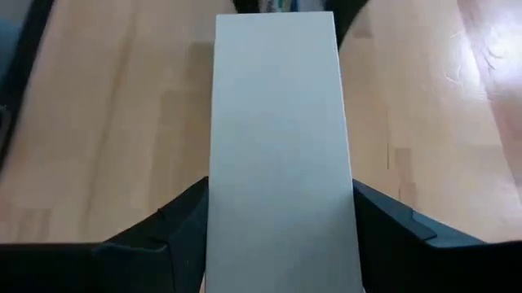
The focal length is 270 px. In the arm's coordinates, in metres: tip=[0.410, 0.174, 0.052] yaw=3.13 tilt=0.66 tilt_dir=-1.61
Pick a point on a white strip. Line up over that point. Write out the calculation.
White strip: at (280, 146)
Where the gripper would land: (286, 192)
Gap right in the picture ≈ -0.004 m
Gap up in the picture ≈ 0.013 m
Picture right, in the arm's axes = (cos(yaw), sin(yaw)) = (cos(3.13), sin(3.13)) = (-1.000, 0.012)
Picture up, in the arm's axes = (-sin(yaw), cos(yaw)) = (-0.012, -1.000)
Move = gap right · picture right + gap up · picture up = -0.004 · (-1.000, 0.012) + 0.013 · (-0.012, -1.000) = (0.004, -0.013) m
Goal = tip + move = (0.410, 0.174) + (0.004, -0.013) = (0.414, 0.161) m
Length of the move = √(0.004² + (-0.013)²) = 0.014 m
Lined up to begin with (within 0.02 m)? 0.014 < 0.02, so yes
